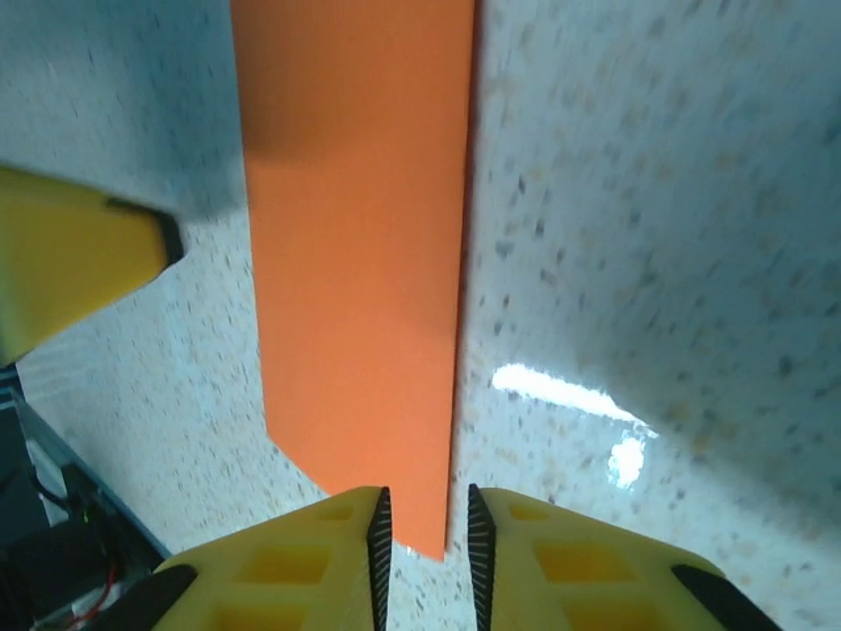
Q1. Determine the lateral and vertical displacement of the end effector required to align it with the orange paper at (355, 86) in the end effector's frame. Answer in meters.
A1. left by 0.019 meters and up by 0.068 meters

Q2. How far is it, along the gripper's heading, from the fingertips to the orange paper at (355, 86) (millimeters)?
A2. 77 millimeters

